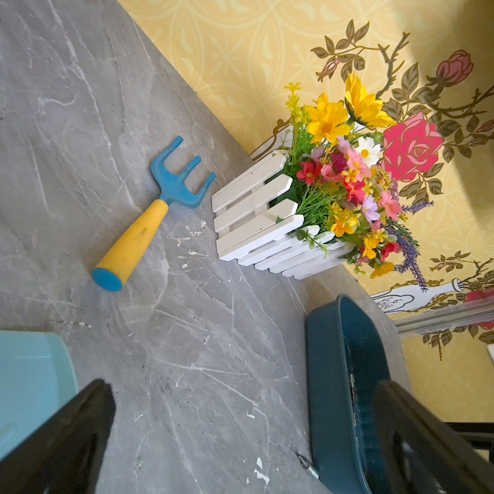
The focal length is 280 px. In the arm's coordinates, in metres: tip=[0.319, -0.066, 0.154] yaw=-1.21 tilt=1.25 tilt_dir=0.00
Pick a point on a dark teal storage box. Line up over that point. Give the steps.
Dark teal storage box: at (345, 451)
Going straight down, the gripper lands at: (71, 422)
Error right in the picture: about 0.273 m
Error up in the picture: about -0.014 m
Picture right, in the arm's axes = (cos(yaw), sin(yaw)) = (cos(-1.21), sin(-1.21)) = (0.353, -0.936)
Picture up, in the arm's axes = (-sin(yaw), cos(yaw)) = (0.936, 0.353)
Move = error right * picture right + error up * picture up = 0.273 * (0.353, -0.936) + (-0.014) * (0.936, 0.353) = (0.083, -0.260) m
Goal = tip + move = (0.319, -0.066) + (0.083, -0.260) = (0.402, -0.326) m
Distance to move = sqrt(0.083^2 + (-0.260)^2) = 0.273 m
Lined up before the move (within 0.02 m)? 0.273 >= 0.02, so no
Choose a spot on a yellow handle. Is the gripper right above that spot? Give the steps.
Yellow handle: at (115, 268)
Going straight down, the gripper lands at: (71, 422)
Error right in the picture: about -0.008 m (measured parallel to the ground, though from here the point appears right of the landing spot)
Error up in the picture: about 0.094 m
Picture right, in the arm's axes = (cos(yaw), sin(yaw)) = (cos(-1.21), sin(-1.21)) = (0.353, -0.936)
Picture up, in the arm's axes = (-sin(yaw), cos(yaw)) = (0.936, 0.353)
Move = error right * picture right + error up * picture up = -0.008 * (0.353, -0.936) + 0.094 * (0.936, 0.353) = (0.085, 0.041) m
Goal = tip + move = (0.319, -0.066) + (0.085, 0.041) = (0.404, -0.025) m
Distance to move = sqrt(0.085^2 + 0.041^2) = 0.094 m
Lined up (within 0.02 m)? 0.094 >= 0.02, so no
